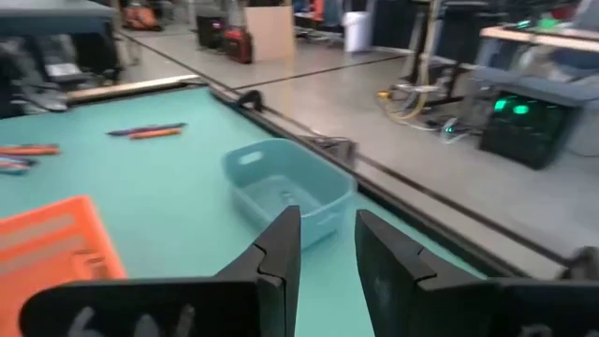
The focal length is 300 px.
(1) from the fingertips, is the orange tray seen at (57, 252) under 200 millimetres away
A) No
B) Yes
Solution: A) No
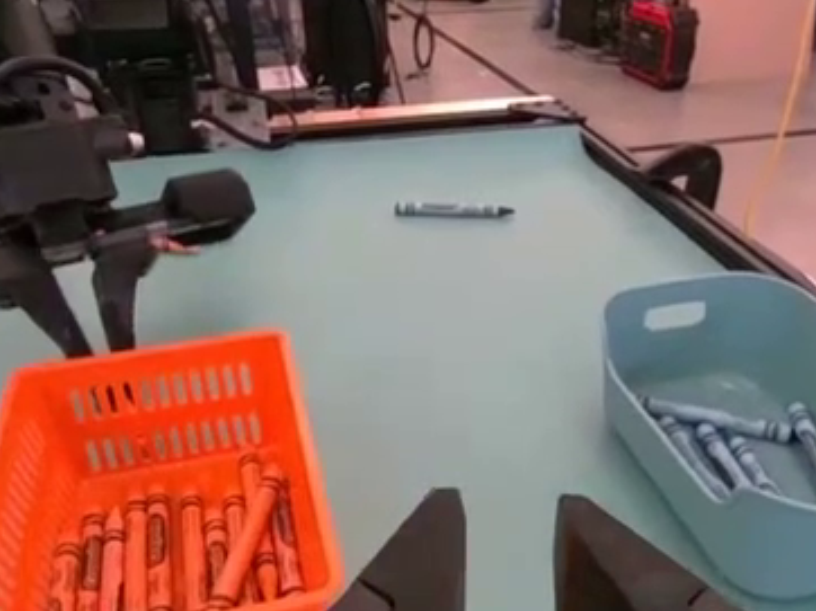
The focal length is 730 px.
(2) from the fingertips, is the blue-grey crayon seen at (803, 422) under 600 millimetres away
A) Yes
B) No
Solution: A) Yes
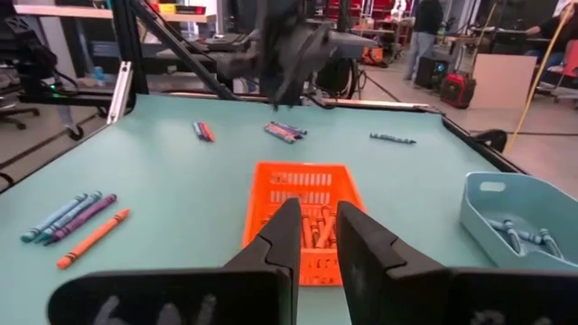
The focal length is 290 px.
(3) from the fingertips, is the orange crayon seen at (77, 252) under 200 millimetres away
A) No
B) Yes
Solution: A) No
